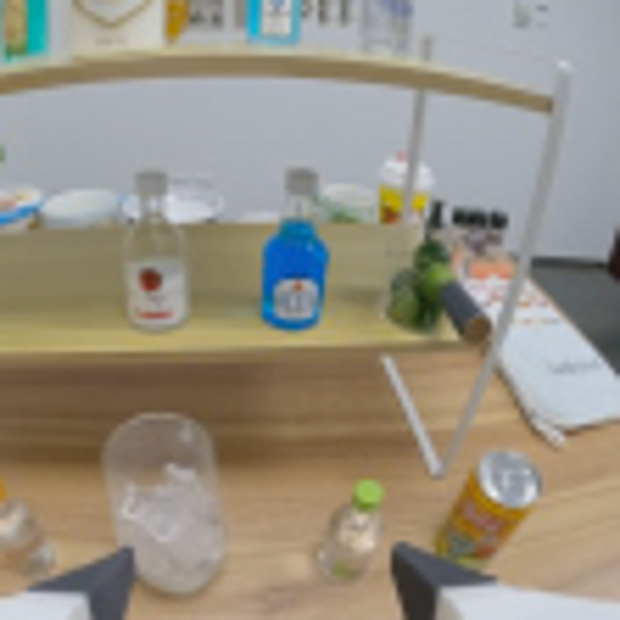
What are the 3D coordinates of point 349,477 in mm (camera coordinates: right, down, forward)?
(37, 147, 412)

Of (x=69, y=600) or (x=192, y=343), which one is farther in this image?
(x=192, y=343)

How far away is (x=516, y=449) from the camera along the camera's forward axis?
1.492ft

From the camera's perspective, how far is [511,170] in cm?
231.8

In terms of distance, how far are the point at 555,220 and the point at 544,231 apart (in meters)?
0.10

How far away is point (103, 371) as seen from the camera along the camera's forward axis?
49.3 centimetres

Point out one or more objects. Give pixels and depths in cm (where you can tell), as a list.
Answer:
- green cap [365, 494]: 28.2 cm
- yellow can [488, 505]: 29.5 cm
- clear bottle [153, 265]
- blue bottle [293, 270]: 29.0 cm

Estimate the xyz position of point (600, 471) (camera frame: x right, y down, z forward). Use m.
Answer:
(0.314, 0.166, 0.429)

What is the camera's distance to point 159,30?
0.695 ft

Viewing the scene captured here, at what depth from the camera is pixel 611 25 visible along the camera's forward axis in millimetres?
1912

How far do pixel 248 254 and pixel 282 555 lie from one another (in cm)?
24.4

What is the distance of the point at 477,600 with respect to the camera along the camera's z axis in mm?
85

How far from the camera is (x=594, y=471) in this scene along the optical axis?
430mm

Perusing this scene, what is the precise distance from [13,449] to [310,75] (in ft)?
1.33

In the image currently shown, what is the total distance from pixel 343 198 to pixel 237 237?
1.165 feet

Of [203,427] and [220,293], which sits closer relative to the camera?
[220,293]

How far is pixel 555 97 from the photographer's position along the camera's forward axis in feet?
0.78

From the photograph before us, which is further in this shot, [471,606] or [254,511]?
[254,511]
